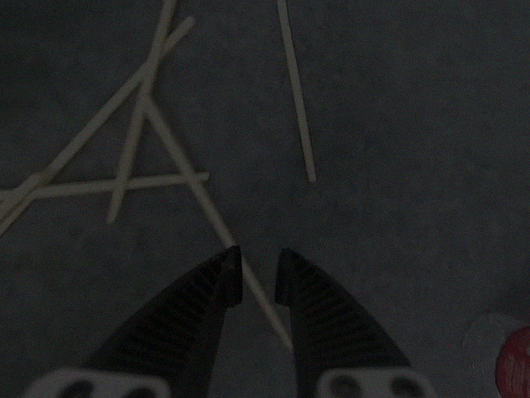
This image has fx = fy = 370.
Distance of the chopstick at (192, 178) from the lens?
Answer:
about 23.8 cm
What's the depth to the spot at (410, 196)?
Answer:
about 29.6 cm
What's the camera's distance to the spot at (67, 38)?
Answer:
about 21.3 cm
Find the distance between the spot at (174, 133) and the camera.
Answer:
about 23.4 cm
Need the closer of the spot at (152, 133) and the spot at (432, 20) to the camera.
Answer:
the spot at (152, 133)
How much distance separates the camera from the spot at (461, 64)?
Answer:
about 30.8 cm
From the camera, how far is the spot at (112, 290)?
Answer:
about 22.6 cm
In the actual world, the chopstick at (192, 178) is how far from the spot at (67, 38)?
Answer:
about 10.5 cm
